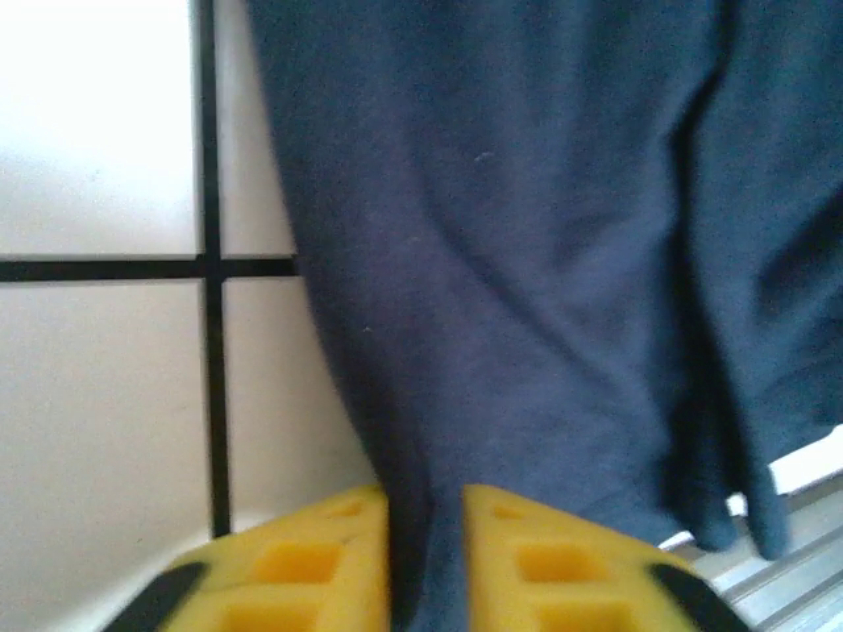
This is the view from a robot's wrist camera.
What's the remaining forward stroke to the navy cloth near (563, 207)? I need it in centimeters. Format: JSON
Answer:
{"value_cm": 4.9}
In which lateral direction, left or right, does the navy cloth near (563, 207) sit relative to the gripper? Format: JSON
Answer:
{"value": "right"}
